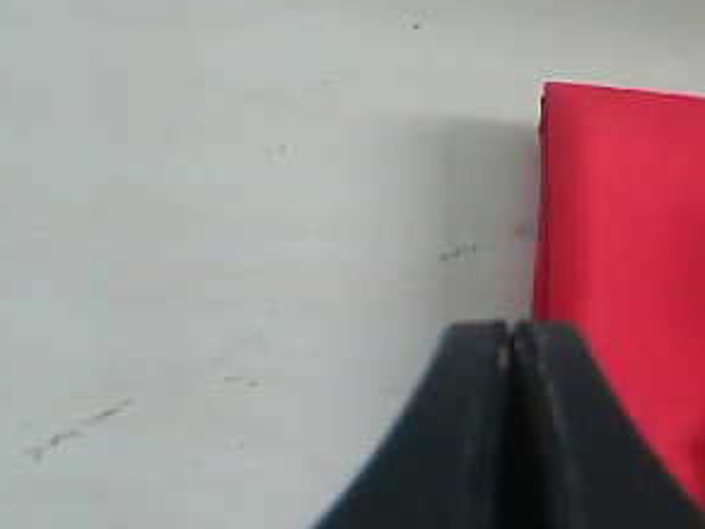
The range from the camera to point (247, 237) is 0.395m.
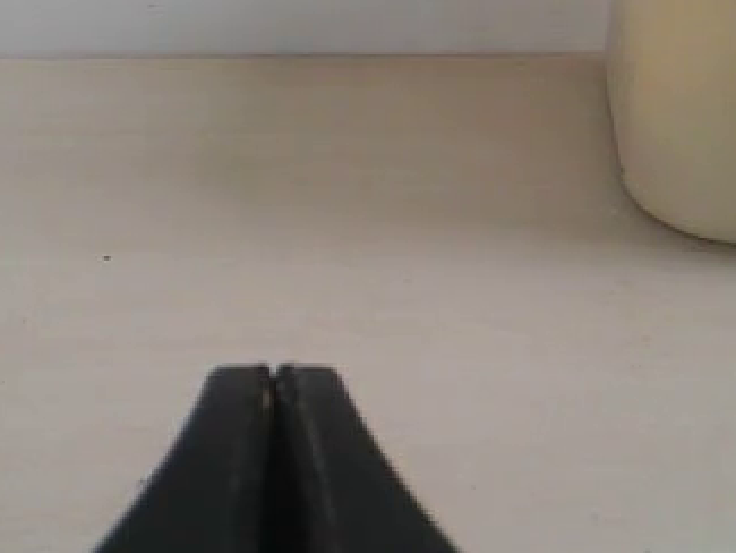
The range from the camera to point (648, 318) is 0.485m.
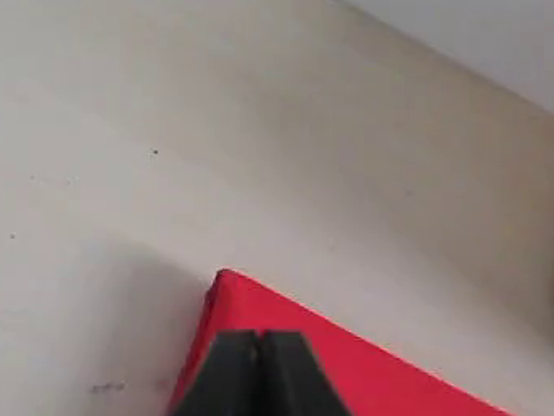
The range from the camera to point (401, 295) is 0.433m.
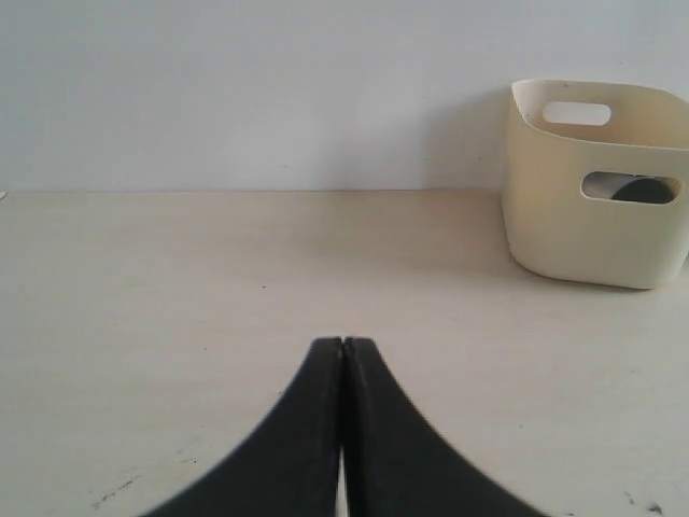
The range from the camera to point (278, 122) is 0.647m.
